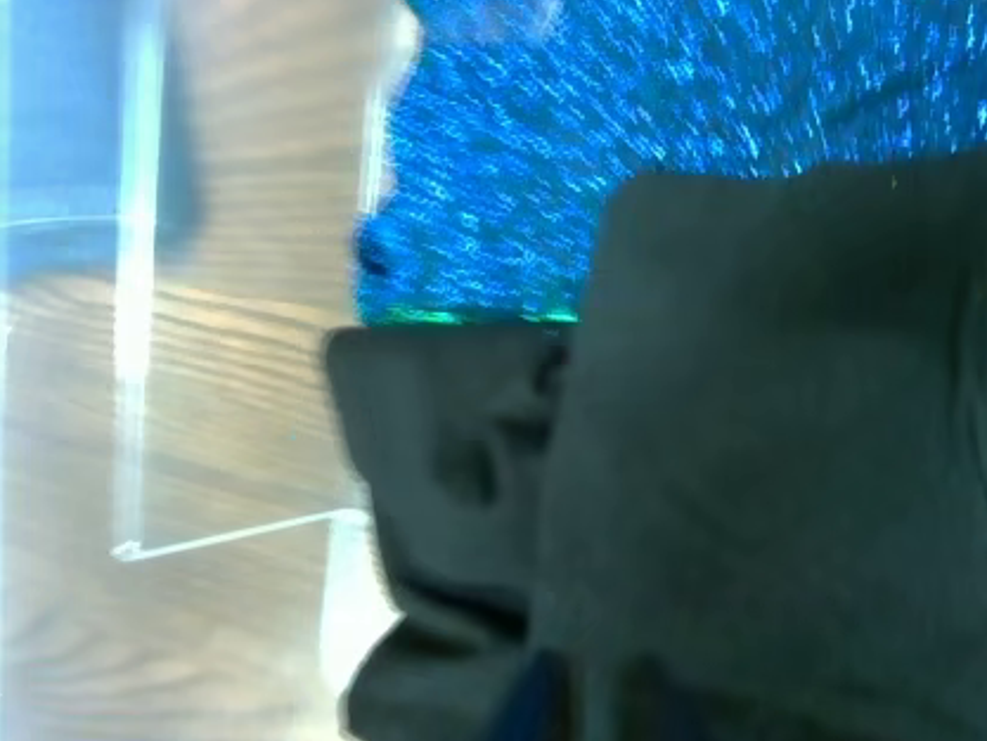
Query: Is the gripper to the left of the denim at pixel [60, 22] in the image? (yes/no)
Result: no
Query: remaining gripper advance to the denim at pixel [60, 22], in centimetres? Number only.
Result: 23.5
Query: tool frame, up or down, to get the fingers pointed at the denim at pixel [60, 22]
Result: up
